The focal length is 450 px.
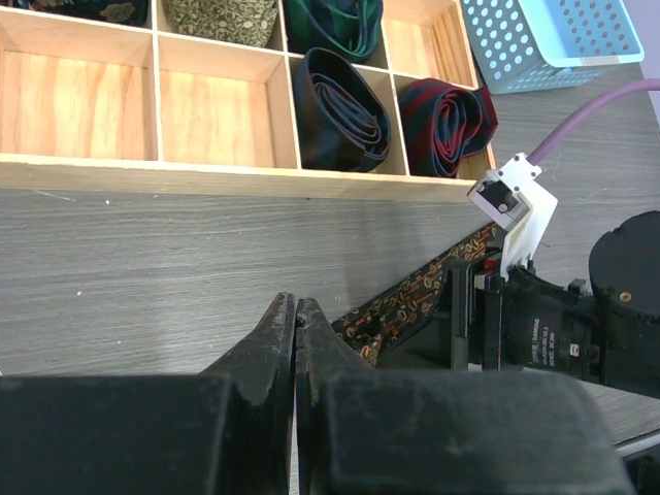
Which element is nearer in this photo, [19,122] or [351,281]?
[19,122]

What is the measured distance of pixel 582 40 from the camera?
2.088 ft

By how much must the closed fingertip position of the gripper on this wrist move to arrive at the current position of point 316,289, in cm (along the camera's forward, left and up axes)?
(24.5, 0.0, -1.8)

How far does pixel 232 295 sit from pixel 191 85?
18.7 centimetres

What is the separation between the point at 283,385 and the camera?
7.7 centimetres

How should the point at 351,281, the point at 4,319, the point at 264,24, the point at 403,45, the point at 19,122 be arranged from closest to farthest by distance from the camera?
the point at 4,319 → the point at 19,122 → the point at 264,24 → the point at 351,281 → the point at 403,45

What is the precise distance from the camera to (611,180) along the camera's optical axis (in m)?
0.635

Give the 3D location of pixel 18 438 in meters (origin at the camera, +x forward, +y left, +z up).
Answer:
(0.030, 0.022, -0.014)

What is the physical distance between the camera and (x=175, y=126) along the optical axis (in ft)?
1.200

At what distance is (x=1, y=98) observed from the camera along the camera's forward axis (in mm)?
309

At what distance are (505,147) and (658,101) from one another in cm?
38.6

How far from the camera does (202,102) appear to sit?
1.252 feet

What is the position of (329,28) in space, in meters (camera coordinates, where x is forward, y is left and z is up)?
(0.396, 0.001, 0.195)

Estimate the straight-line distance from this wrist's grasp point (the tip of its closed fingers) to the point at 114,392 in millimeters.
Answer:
117

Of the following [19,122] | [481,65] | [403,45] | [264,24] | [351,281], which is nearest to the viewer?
[19,122]

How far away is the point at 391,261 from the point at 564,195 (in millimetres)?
289

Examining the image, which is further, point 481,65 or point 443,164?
point 481,65

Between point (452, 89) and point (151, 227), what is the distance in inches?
11.40

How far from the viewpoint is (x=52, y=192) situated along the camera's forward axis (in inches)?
12.39

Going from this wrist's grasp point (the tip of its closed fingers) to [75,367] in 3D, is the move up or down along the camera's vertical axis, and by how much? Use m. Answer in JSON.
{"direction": "down", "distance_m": 0.065}

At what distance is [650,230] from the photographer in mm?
232

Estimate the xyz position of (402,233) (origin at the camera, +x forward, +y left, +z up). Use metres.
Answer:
(0.451, -0.072, 0.014)

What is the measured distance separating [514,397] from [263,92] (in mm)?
416

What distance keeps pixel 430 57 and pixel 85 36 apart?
36.9 centimetres

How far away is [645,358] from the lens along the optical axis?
24.8cm

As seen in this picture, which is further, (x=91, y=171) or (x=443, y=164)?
(x=443, y=164)

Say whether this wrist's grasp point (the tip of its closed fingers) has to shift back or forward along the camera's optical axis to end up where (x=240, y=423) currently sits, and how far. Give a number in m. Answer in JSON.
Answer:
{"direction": "back", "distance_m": 0.107}
